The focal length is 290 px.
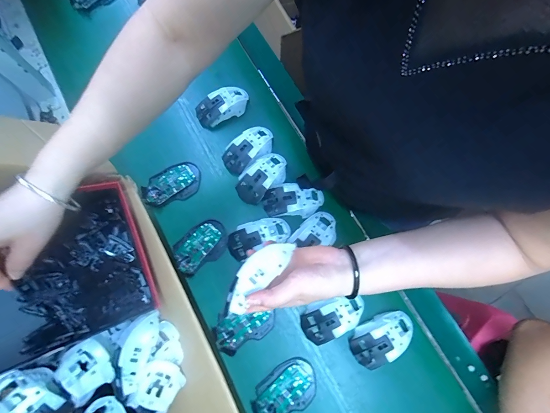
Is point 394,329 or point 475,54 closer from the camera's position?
point 475,54

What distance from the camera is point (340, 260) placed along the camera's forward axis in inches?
12.77

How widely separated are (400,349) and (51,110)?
0.834 meters

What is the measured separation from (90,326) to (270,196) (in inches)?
13.51

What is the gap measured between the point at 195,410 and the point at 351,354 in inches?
10.64

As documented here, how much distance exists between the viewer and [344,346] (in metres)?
0.510

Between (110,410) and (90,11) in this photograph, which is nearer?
(110,410)

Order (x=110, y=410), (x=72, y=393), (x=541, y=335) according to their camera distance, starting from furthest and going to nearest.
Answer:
(x=541, y=335), (x=110, y=410), (x=72, y=393)

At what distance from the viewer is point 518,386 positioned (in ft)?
1.411

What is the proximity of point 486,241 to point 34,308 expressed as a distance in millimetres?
550

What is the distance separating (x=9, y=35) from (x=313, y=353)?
0.960 meters

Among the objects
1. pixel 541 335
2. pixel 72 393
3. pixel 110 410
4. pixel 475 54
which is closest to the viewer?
pixel 475 54

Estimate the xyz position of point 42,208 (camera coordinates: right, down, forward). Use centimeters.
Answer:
(-23.0, 0.2, 28.2)

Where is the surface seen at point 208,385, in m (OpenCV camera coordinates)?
(-0.104, 0.279, 0.445)

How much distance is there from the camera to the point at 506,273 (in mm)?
305

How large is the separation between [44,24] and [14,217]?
28.69 inches

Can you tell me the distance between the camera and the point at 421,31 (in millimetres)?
184

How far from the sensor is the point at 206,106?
592 millimetres

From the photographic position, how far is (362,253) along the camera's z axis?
0.327 meters

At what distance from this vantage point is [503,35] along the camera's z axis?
0.534 ft

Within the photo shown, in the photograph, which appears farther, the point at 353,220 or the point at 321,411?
the point at 353,220

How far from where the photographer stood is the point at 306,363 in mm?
489

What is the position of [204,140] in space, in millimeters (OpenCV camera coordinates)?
(-146, -136, 593)
